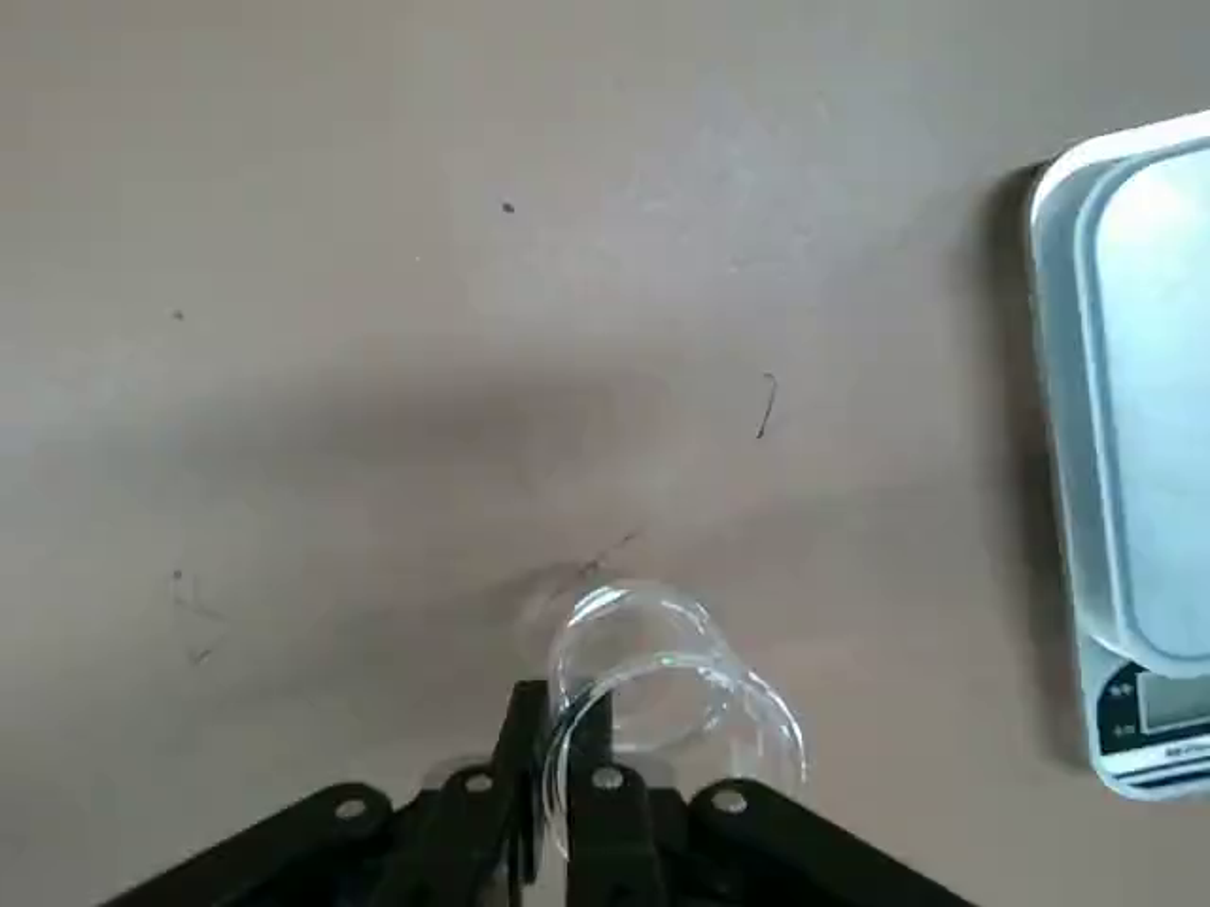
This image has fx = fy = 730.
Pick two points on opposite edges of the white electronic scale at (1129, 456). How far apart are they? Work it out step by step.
Real size ≈ 19.8 cm
Edge pixels: (1118, 133), (1118, 792)
Size in the image = 792 - 133 = 659 px
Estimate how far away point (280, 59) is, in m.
0.203
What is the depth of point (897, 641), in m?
0.240
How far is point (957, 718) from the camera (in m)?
0.245
